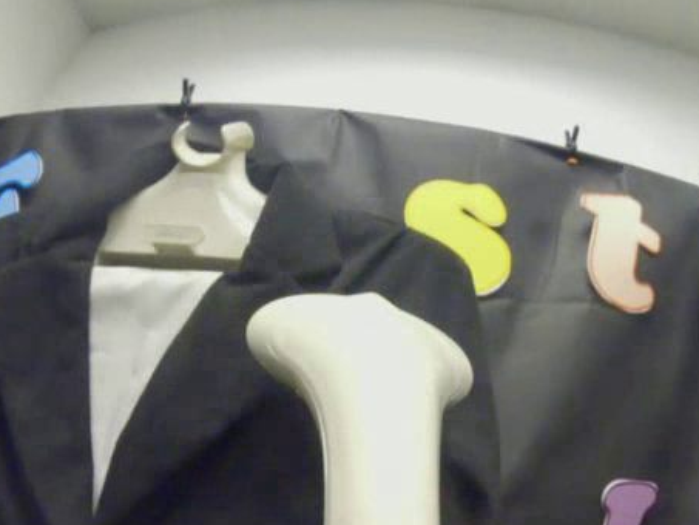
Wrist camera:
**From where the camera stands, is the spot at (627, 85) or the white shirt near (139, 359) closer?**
the white shirt near (139, 359)

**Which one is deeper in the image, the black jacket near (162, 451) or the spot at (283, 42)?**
the spot at (283, 42)

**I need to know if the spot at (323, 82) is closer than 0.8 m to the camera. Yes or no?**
no

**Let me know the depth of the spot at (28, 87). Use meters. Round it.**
1.6 m

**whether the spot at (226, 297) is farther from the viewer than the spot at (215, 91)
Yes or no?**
no

